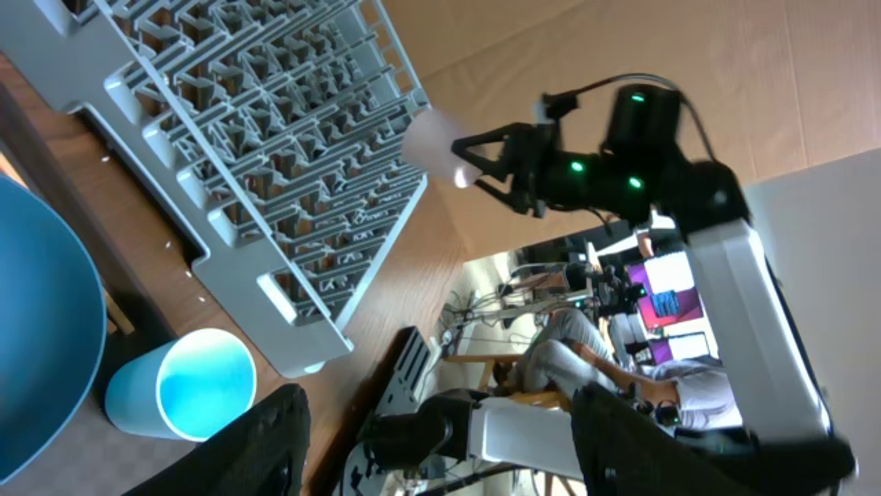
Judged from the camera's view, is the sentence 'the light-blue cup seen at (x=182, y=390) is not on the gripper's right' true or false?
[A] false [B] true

B

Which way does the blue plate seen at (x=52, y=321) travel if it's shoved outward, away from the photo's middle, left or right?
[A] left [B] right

A

